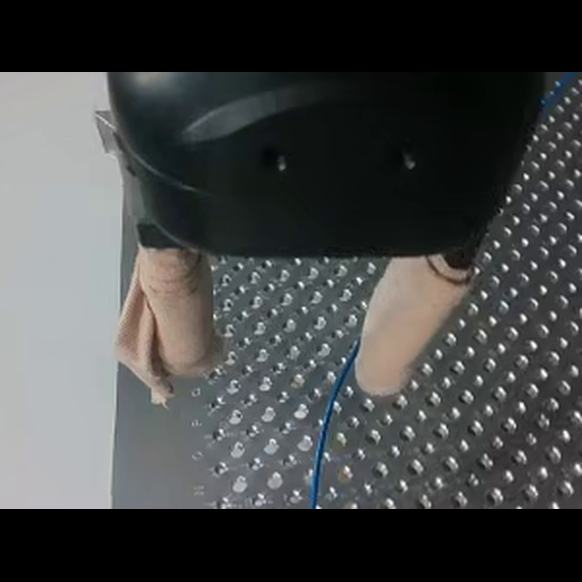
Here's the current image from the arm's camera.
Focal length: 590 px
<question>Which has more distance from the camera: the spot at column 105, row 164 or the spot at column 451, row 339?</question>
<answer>the spot at column 105, row 164</answer>
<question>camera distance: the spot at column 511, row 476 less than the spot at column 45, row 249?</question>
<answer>yes</answer>
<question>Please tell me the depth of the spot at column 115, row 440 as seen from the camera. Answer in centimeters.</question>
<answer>around 34.5 cm</answer>
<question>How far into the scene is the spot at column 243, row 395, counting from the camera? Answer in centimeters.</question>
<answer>around 36.2 cm</answer>
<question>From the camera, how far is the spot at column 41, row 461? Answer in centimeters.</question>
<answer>around 34.2 cm</answer>
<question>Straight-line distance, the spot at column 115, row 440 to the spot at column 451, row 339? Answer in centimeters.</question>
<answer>around 22.2 cm</answer>
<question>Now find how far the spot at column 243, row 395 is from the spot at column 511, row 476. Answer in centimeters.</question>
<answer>around 16.1 cm</answer>
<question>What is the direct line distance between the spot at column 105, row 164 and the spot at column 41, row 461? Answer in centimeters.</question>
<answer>around 25.3 cm</answer>
